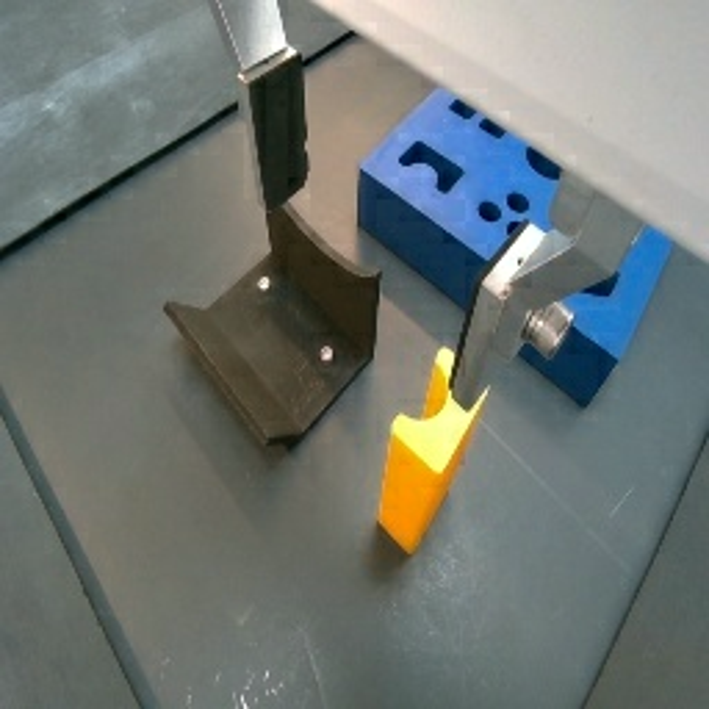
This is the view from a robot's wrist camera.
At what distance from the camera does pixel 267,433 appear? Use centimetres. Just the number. 27.5
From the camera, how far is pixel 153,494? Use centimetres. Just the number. 29.5
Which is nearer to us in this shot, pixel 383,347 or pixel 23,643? pixel 23,643
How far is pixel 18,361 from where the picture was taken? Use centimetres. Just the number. 34.0
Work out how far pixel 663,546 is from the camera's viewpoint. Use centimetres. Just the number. 27.3
